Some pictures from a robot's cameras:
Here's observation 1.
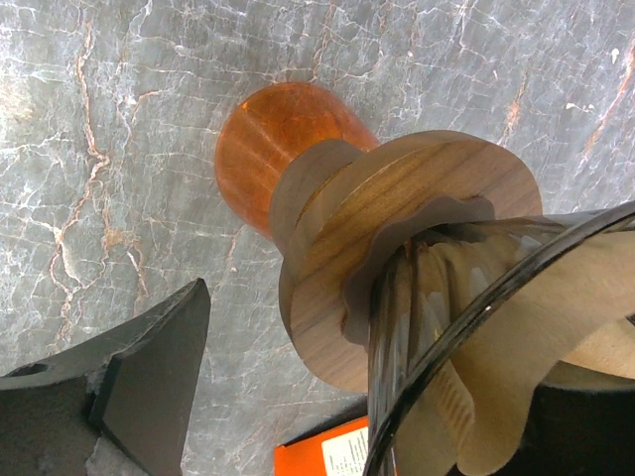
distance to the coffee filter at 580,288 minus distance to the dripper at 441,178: -1.9 in
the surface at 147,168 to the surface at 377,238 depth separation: 4.0 in
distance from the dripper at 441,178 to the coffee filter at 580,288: 2.2 in
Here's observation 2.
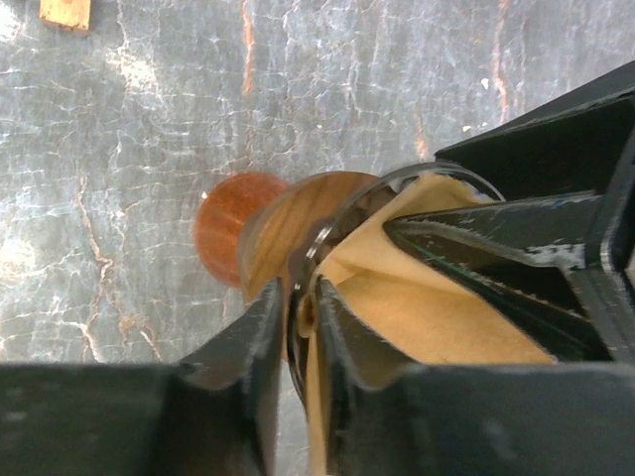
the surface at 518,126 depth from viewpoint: 6.3 in
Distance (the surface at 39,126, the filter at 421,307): 9.7 in
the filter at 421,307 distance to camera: 6.8 in
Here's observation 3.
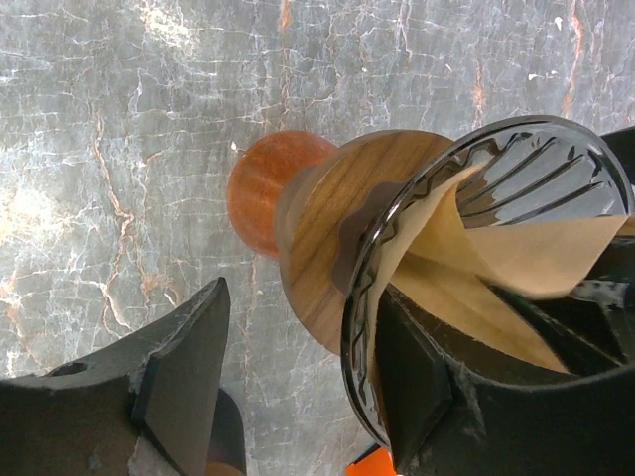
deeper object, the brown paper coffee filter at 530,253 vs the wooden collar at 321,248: the wooden collar
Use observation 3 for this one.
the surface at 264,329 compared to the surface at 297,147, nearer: the surface at 297,147
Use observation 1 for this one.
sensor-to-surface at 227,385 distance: 13.0 in
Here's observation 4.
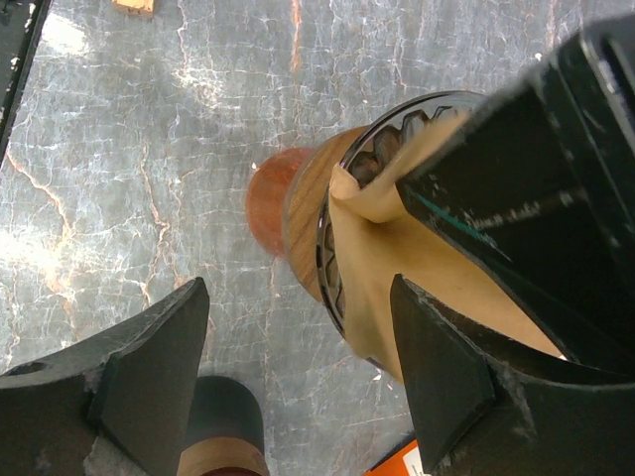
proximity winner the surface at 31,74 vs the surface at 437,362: the surface at 437,362
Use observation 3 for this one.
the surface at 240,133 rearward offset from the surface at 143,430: 8.2 in
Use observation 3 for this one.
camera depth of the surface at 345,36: 11.4 in
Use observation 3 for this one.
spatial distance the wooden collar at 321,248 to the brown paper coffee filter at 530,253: 2.7 in
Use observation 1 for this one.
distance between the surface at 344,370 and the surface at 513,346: 3.3 in
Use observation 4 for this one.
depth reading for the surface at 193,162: 12.4 in
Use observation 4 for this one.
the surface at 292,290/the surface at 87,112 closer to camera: the surface at 87,112
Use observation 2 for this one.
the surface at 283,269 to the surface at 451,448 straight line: 6.1 in
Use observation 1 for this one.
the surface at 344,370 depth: 6.0 in
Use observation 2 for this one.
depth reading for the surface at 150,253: 11.8 in
